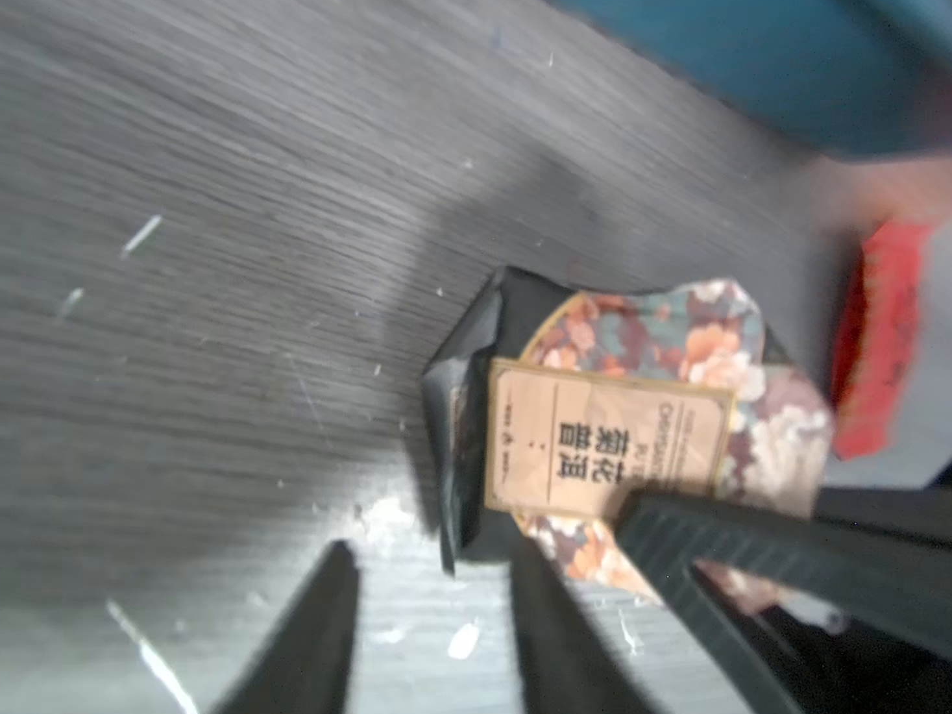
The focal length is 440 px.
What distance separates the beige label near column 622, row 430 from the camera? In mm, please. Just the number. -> 95
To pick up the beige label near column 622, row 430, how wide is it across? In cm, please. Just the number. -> 3.2
